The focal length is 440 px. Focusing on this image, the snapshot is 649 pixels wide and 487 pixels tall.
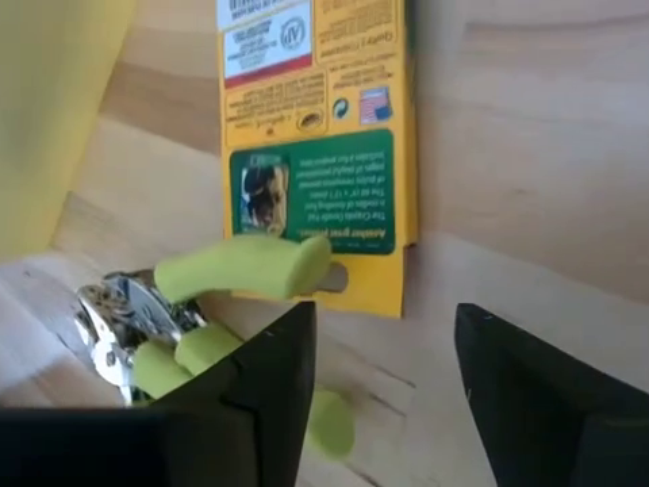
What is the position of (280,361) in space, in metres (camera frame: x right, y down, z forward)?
(-0.007, 0.020, 0.074)

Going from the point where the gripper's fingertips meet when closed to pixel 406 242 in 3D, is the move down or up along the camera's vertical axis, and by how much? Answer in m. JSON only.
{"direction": "up", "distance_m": 0.019}

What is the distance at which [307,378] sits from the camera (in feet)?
0.304

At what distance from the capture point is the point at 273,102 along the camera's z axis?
0.140 m

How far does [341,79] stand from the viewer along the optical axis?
12.4 cm

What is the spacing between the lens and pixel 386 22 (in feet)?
0.378

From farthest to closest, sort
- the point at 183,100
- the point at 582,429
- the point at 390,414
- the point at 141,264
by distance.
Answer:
the point at 141,264 > the point at 183,100 > the point at 390,414 > the point at 582,429

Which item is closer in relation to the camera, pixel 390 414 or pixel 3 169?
pixel 390 414

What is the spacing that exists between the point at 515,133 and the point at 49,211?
0.245 m

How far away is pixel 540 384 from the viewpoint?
0.213ft

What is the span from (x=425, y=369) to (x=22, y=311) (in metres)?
0.285

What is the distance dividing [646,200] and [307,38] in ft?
0.324

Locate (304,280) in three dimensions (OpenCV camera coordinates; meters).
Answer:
(-0.005, 0.010, 0.118)

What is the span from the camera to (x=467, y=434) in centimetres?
11.9

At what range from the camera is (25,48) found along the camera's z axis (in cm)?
19.3

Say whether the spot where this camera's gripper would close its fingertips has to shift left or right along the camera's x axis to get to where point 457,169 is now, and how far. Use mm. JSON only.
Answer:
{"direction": "right", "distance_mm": 20}

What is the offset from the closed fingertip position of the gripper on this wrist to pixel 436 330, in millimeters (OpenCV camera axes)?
(16, 6, 14)

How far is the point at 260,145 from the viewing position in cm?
14.4

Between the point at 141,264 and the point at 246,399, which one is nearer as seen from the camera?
the point at 246,399

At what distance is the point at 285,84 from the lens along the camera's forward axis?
136mm

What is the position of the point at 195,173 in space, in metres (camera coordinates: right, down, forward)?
(-0.053, -0.028, 0.182)

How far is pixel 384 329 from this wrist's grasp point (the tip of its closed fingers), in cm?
2.6

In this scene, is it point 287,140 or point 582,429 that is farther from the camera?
point 287,140

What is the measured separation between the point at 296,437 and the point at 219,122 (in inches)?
4.96

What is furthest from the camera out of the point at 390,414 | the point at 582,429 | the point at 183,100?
the point at 183,100
